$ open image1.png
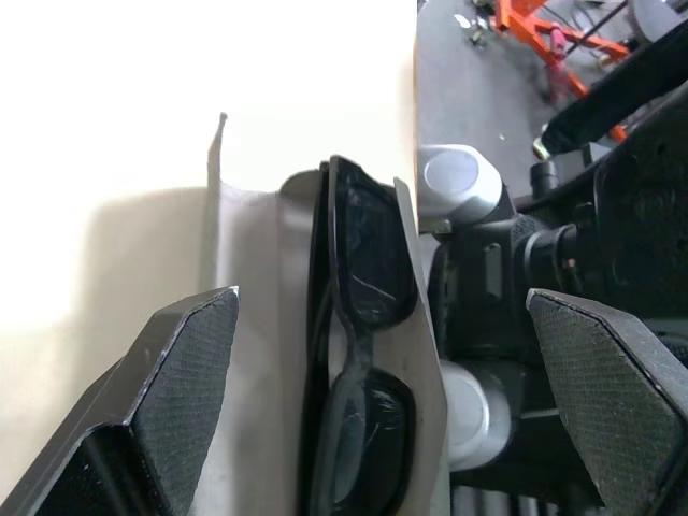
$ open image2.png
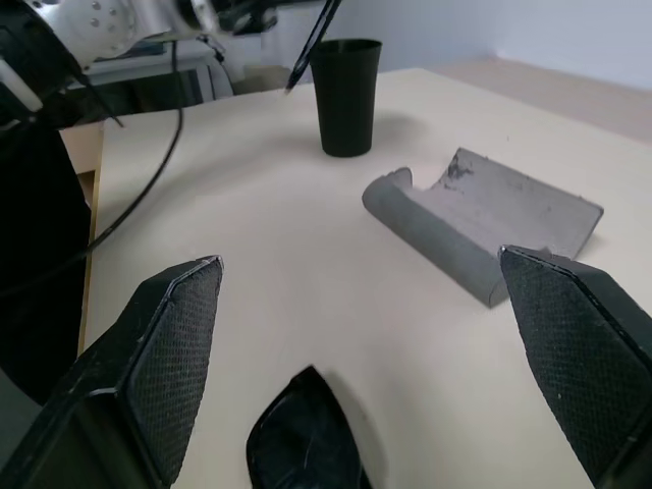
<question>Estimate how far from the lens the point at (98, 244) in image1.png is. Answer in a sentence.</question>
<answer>It's about 14.4 centimeters away.</answer>
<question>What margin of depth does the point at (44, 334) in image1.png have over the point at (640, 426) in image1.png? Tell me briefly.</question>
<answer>Looks like 6.5 centimeters.</answer>
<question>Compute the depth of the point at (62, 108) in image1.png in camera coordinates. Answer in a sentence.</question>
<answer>It's about 15.2 centimeters away.</answer>
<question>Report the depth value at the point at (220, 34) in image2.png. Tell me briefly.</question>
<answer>31.6 centimeters.</answer>
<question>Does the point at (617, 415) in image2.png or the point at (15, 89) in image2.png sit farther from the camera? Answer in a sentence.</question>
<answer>The point at (15, 89) in image2.png is further away.</answer>
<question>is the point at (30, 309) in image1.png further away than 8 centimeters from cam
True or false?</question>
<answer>True</answer>
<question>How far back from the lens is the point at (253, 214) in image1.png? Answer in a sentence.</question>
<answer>Its depth is about 17.7 centimeters.</answer>
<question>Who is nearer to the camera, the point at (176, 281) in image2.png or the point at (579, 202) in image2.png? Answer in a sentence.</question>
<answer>It's the point at (176, 281) in image2.png.</answer>
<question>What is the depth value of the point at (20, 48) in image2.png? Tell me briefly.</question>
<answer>Estimated at 27.2 centimeters.</answer>
